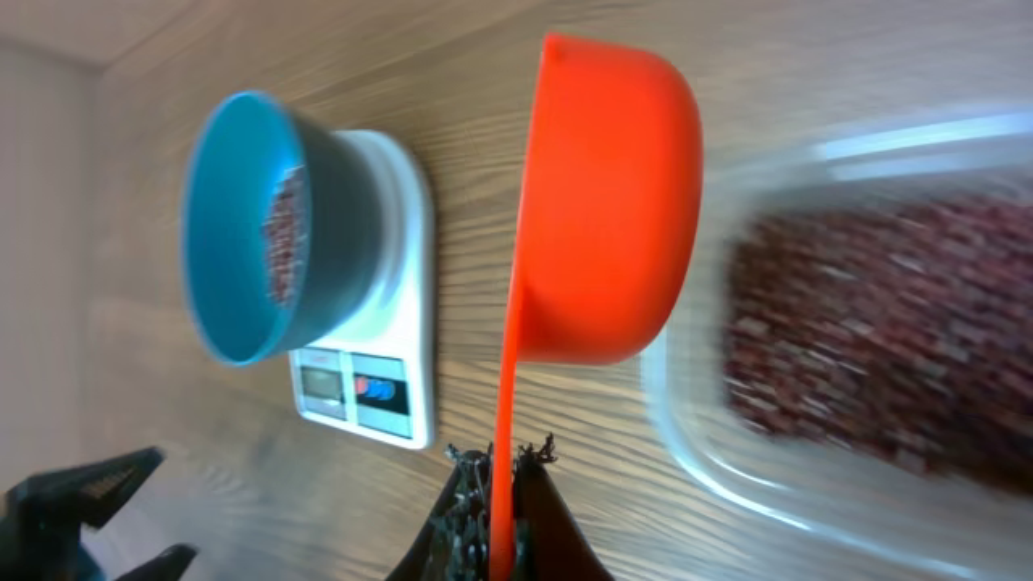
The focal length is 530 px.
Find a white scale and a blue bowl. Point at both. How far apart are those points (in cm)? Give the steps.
White scale: pixel (360, 370), depth ≈ 37.5 cm
Blue bowl: pixel (260, 142), depth ≈ 36.3 cm
Difference across the image ≈ 17.3 cm
Depth difference = 37.5 − 36.3 = 1.2 cm
Straight-line distance = √(difference across the image² + depth difference²) = √(17.3² + 1.2²) = 17.3 cm
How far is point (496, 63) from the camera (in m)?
0.33
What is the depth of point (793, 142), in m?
0.22
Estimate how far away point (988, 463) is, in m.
0.16
